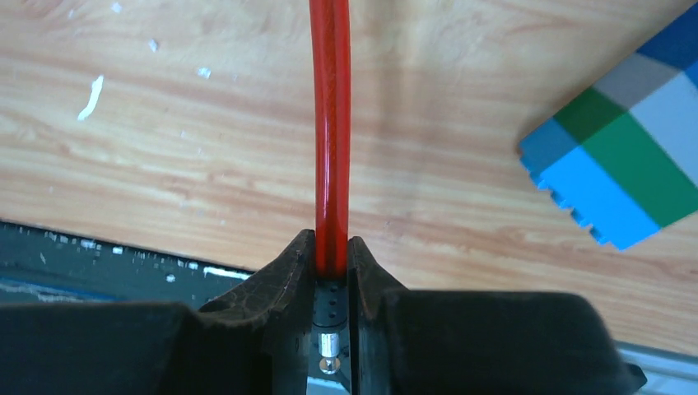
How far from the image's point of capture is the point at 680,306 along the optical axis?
226 mm

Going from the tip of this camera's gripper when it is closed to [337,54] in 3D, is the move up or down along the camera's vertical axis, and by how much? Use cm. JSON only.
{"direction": "up", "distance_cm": 6.2}

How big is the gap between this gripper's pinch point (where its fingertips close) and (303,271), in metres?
0.051

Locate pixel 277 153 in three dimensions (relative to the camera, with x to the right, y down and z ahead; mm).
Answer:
(-38, -23, 198)

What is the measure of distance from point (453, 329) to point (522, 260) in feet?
0.706

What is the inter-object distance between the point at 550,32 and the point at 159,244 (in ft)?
0.871

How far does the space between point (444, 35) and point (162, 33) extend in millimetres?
132

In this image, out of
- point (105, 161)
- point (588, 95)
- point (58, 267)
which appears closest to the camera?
point (588, 95)

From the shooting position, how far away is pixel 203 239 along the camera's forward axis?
244 millimetres

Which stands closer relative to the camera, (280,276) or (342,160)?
(280,276)

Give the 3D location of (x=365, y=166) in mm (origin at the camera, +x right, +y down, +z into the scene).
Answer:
(11, -16, 196)

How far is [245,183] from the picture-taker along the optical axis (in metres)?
0.212

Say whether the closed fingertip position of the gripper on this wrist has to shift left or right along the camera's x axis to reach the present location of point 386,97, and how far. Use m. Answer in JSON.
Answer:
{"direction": "right", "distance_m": 0.026}

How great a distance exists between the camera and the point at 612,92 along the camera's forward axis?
145 millimetres

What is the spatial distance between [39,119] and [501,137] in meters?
0.259

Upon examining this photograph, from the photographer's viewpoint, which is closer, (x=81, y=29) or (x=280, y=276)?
(x=280, y=276)

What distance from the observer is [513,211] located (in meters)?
0.201

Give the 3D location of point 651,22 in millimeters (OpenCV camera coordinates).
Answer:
(124, -70, 142)

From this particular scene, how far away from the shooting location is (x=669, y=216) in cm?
15.5

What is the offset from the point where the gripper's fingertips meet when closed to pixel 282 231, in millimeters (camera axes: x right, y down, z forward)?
(-35, 6, 81)

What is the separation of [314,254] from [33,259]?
29.5cm

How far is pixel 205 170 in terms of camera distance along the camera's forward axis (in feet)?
0.690

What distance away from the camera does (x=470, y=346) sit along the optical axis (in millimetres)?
31

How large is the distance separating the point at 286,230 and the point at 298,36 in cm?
11.9

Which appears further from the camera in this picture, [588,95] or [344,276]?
[588,95]

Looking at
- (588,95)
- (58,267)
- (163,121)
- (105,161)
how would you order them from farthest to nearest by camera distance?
1. (58,267)
2. (105,161)
3. (163,121)
4. (588,95)

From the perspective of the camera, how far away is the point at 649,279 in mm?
217
